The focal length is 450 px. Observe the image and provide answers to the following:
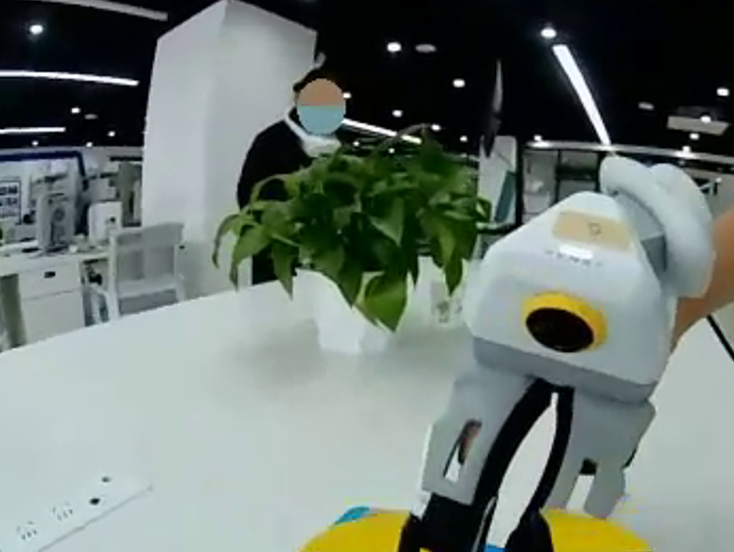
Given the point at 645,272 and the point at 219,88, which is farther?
the point at 219,88

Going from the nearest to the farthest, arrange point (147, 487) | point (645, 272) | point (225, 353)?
1. point (645, 272)
2. point (147, 487)
3. point (225, 353)

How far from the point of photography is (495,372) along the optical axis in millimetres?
170

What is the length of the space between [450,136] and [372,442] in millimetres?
5433

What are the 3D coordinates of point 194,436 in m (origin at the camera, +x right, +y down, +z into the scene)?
(-0.188, 0.159, 0.423)

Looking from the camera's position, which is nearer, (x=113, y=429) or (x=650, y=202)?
(x=650, y=202)

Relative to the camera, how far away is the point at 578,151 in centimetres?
530.0

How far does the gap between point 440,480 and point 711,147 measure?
21.135 feet

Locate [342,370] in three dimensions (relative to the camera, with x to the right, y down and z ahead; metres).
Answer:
(-0.036, 0.128, 0.608)

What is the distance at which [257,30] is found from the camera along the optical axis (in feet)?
10.379

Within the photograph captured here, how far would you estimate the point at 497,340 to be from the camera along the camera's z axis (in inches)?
6.03

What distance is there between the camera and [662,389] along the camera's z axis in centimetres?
48.3

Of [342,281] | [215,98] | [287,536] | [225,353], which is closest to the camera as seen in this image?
[287,536]

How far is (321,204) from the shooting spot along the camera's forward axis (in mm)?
611

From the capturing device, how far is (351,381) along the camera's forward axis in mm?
568

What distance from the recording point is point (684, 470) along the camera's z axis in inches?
11.96

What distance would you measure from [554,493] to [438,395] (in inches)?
15.11

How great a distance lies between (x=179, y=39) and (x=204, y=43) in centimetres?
45.9

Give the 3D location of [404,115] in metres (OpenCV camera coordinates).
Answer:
(0.415, -2.107, 5.629)

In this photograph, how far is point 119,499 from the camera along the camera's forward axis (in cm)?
30.4

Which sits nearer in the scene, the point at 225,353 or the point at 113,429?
the point at 113,429

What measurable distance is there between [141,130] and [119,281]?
3903 millimetres

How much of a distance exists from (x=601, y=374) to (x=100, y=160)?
640.0cm
